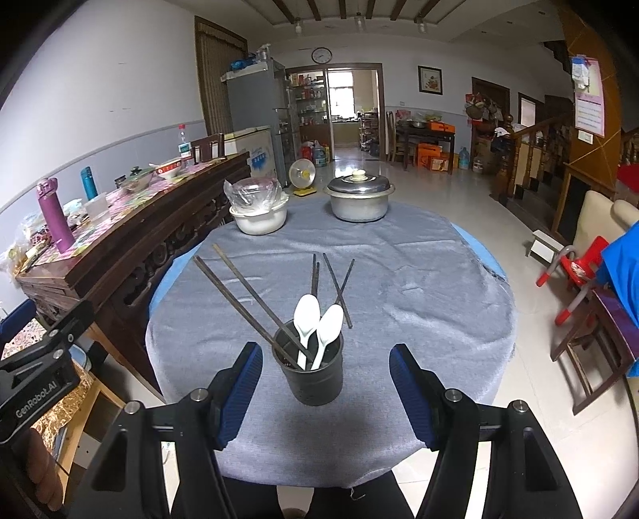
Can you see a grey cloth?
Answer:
yes
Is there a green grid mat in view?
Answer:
no
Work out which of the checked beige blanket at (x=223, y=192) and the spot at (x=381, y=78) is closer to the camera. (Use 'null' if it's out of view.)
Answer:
null
